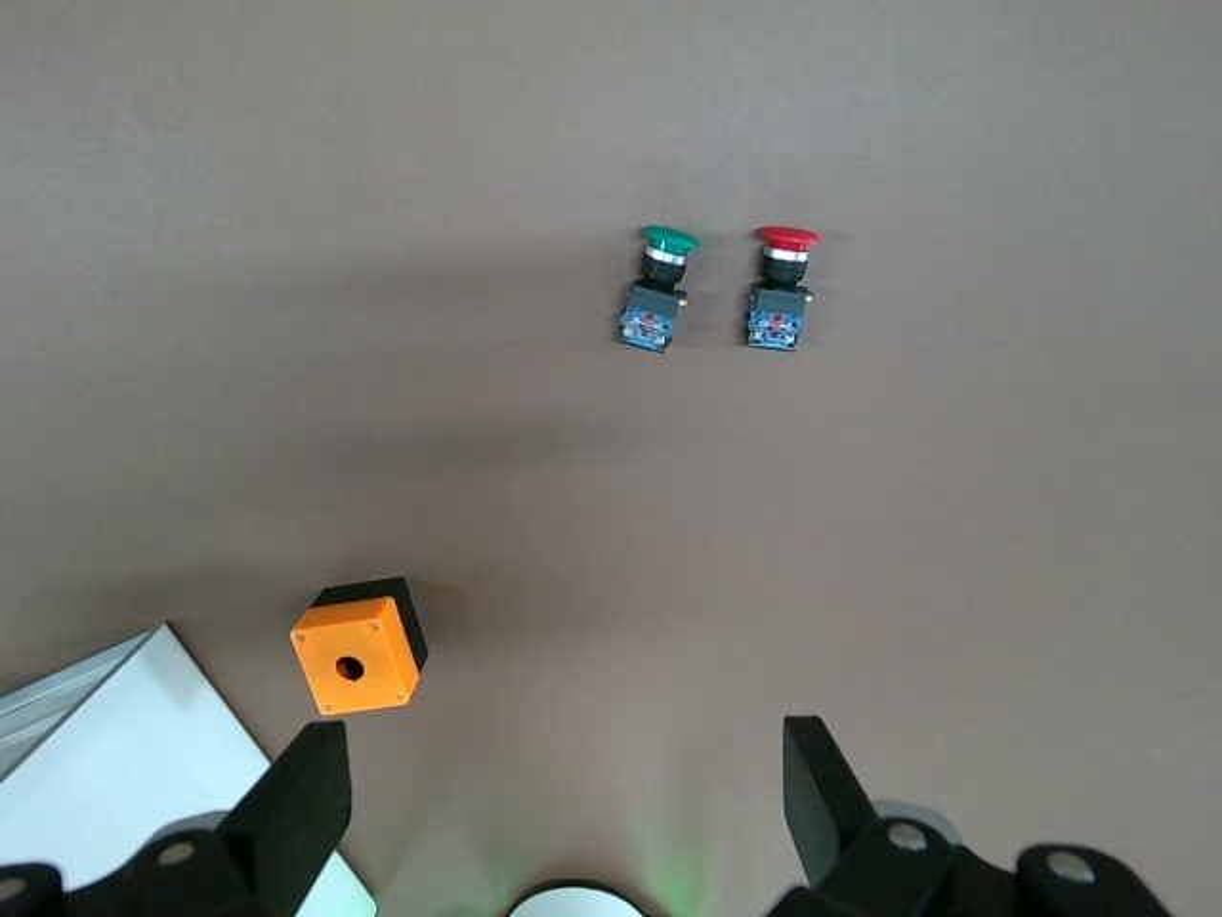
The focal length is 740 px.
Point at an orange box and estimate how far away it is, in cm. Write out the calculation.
Position in the image: (358, 640)
Edge pixels: (350, 584), (369, 709)
Span in the image = sqrt((369 - 350)**2 + (709 - 584)**2) = 126 px
Actual span ~ 9.8 cm
Depth = focal length * actual span / span in the image = 740 * 9.8 / 126 = 57.6 cm
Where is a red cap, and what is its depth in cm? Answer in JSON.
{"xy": [783, 237], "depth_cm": 47.5}
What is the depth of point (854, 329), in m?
0.522
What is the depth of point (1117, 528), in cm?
57.0
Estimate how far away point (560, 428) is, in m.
0.553
